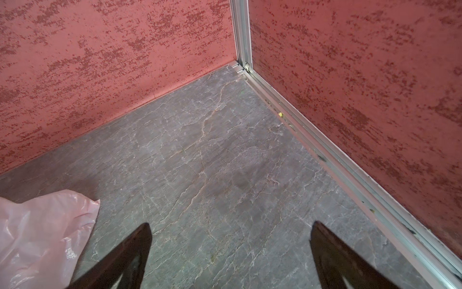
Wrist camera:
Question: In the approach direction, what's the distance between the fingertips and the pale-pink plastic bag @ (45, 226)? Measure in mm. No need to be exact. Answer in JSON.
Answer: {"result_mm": 87}

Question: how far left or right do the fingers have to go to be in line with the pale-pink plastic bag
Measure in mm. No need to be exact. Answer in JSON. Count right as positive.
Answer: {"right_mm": -243}

